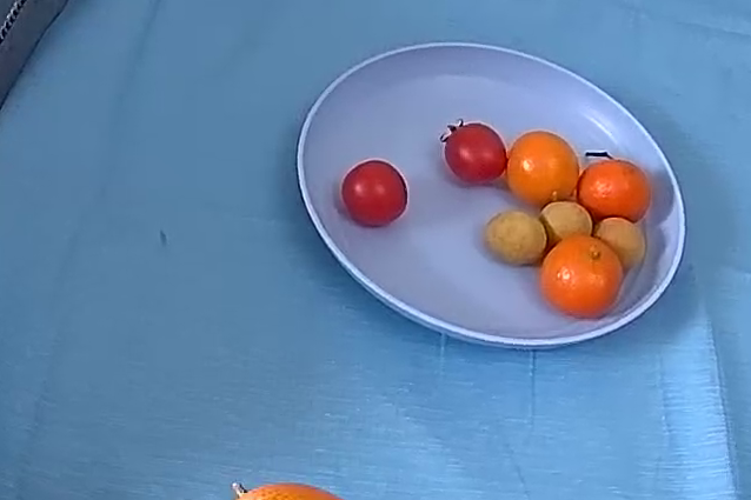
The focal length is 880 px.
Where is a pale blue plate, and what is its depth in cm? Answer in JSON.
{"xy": [429, 265], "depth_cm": 40.8}
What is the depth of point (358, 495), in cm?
34.9
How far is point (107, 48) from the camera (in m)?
0.468
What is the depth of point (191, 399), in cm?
36.7
